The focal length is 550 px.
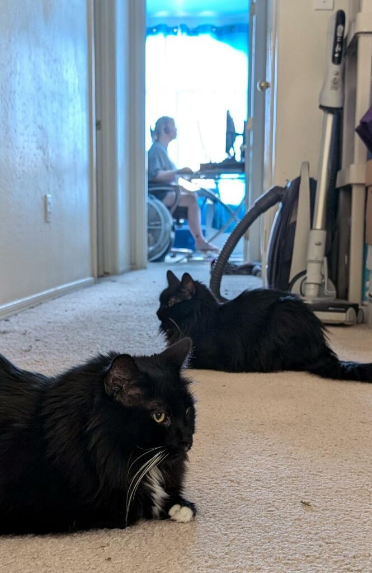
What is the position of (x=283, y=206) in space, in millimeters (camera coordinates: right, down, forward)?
(443, -365, 2518)

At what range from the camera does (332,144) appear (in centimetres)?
236

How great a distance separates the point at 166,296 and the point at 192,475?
34.0 inches

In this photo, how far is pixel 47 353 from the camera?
1729 millimetres

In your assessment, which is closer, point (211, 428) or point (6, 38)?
point (211, 428)

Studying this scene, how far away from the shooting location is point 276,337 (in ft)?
5.22

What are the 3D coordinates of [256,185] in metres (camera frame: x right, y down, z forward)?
(0.61, -0.87, 4.76)

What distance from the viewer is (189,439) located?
2.39ft

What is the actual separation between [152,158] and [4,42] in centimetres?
357

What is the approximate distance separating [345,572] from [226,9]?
746 centimetres

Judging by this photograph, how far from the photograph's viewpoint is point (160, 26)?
7141 mm

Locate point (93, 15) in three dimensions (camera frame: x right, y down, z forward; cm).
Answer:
(-61, -177, 362)

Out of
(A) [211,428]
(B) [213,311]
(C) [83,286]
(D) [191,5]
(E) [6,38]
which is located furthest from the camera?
(D) [191,5]

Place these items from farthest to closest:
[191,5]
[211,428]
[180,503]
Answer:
[191,5] > [211,428] > [180,503]

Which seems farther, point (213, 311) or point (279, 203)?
point (279, 203)

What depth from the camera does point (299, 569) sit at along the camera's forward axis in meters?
0.65

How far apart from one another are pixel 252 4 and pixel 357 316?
3.24 meters

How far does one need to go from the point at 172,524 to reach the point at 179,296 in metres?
0.99

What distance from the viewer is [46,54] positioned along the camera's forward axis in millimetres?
2801

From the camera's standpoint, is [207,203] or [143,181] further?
[207,203]

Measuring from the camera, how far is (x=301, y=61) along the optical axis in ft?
8.53

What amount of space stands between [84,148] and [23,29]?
3.48 ft

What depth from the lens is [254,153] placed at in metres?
4.72
